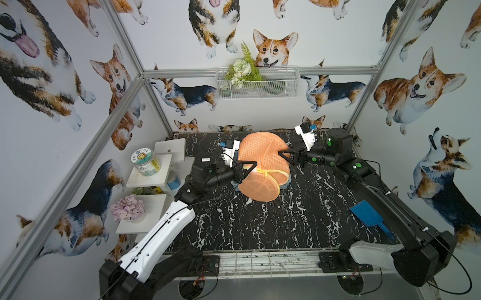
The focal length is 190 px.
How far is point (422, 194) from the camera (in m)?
0.76
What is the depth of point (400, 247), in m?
0.51
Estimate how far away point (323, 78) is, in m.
1.01
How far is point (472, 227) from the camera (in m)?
0.58
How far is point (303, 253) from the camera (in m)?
0.79
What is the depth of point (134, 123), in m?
0.89
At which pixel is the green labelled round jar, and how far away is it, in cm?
(147, 163), 70.8 cm
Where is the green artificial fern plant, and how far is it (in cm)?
(242, 69), 80.3 cm
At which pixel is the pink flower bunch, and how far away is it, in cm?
(128, 207), 64.3 cm
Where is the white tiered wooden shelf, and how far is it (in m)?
(148, 202), 0.790 m
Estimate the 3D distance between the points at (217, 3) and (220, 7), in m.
0.02
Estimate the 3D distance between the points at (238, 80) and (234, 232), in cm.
67.8
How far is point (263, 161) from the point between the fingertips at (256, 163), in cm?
2.7
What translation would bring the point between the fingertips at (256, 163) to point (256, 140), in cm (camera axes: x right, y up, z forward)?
0.0, 8.0, -3.3
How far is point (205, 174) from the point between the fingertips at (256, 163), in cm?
20.6
